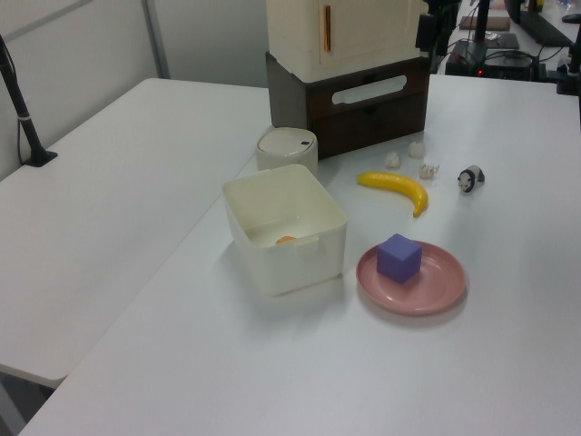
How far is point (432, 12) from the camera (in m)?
0.99
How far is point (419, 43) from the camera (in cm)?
100.0
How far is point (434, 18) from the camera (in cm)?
96.8
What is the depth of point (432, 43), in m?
1.00
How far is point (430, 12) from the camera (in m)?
0.99
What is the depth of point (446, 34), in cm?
108.0
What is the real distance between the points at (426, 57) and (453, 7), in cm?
13.0
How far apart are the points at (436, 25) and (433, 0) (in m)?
0.04
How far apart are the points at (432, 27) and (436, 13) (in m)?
0.03
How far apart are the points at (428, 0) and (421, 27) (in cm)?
5.2
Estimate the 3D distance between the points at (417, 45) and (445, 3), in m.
0.08
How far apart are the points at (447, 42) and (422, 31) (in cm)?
12.5
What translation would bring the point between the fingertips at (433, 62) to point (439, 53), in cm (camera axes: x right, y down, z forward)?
2.0, -2.6, 2.9
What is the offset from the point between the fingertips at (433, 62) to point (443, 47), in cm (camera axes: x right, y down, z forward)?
2.5, -3.4, 2.0
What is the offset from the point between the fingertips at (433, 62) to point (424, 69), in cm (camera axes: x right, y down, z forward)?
-2.6, 2.3, -3.5
